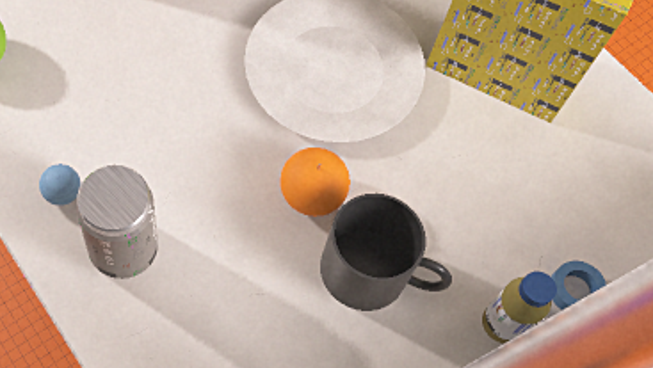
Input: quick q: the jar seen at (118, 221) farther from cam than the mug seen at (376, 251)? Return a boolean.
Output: false
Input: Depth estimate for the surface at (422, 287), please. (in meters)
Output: 1.027 m
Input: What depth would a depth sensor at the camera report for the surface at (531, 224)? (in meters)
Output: 1.100 m
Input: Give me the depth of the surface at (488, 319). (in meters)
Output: 1.028 m
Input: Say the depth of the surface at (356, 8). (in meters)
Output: 1.174 m
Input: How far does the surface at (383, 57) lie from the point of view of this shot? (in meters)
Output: 1.159 m
